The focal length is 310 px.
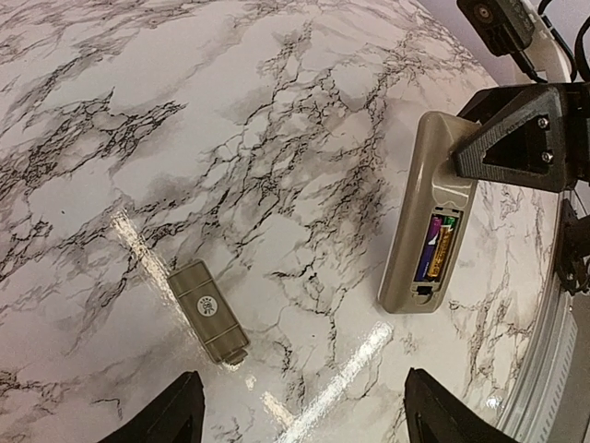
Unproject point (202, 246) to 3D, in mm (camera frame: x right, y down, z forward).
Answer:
(-57, 11, 174)

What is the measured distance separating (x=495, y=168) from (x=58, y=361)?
10.38 inches

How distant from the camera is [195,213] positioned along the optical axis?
0.588ft

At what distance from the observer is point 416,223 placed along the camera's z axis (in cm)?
17.5

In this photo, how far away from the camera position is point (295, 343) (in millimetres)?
176

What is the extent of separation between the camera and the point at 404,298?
192 millimetres

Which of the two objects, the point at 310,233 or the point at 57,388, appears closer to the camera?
the point at 57,388

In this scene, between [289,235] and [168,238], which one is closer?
[168,238]

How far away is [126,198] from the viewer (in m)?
0.165

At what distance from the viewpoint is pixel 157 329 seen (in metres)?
0.149

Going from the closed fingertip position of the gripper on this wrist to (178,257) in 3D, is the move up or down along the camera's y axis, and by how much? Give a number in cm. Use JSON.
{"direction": "up", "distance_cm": 3.6}

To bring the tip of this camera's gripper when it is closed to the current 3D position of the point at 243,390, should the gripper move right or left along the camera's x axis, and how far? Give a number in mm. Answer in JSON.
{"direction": "left", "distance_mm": 33}

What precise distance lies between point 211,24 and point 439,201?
0.816 feet

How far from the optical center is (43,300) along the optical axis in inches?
5.00

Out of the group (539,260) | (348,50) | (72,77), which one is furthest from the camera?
(539,260)

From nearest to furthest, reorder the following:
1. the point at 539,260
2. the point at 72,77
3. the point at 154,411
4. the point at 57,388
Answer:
the point at 154,411
the point at 57,388
the point at 72,77
the point at 539,260

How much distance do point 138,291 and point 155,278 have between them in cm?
1.2

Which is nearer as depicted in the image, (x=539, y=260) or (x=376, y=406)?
(x=376, y=406)

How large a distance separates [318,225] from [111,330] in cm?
14.4

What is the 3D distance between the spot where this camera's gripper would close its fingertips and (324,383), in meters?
0.092

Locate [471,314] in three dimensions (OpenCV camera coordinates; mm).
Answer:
(151, 76, 240)

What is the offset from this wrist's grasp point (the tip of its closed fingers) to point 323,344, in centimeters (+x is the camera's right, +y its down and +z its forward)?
(1.3, 1.8, 8.9)

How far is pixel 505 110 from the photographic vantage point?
14.4 cm

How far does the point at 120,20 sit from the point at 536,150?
0.340 m

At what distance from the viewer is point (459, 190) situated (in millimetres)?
168

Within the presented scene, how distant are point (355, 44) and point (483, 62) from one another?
0.368 meters

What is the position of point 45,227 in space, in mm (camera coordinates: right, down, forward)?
(-148, 0, 139)
